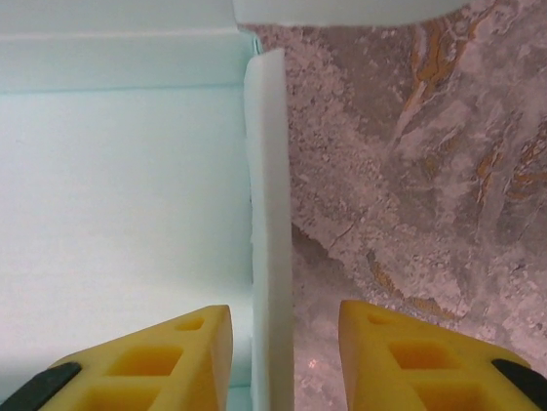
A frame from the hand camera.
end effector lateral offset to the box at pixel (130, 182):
49 mm to the left
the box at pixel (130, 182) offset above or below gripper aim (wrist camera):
19 mm up
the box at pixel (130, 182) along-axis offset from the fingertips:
38 mm
